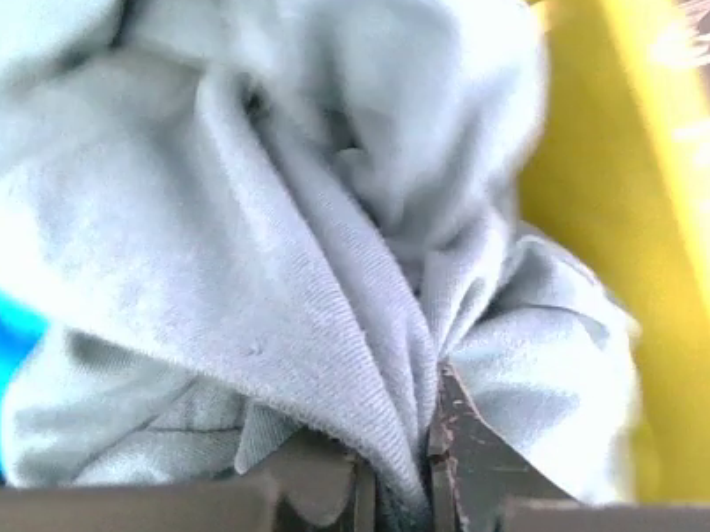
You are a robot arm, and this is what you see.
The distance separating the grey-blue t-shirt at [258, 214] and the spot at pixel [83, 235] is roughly 0.029 metres.
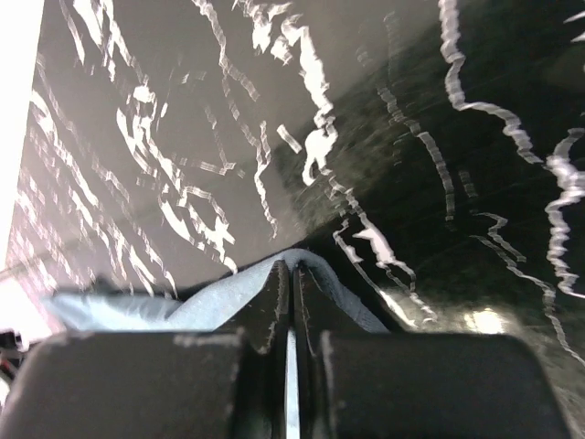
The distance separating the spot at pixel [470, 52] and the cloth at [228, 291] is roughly 0.151 metres.
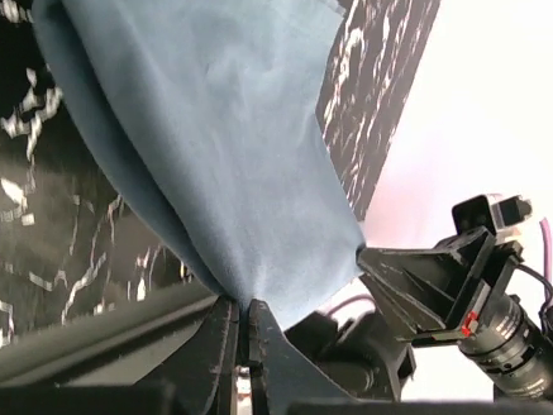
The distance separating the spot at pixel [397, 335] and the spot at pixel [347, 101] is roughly 0.240 metres.
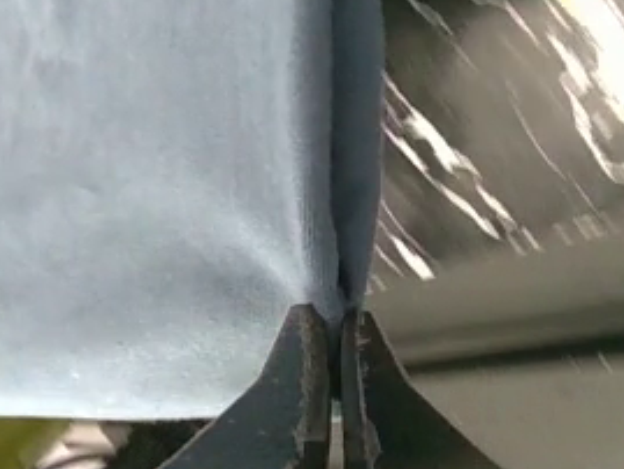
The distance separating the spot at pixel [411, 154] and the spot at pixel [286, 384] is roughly 0.163 metres.
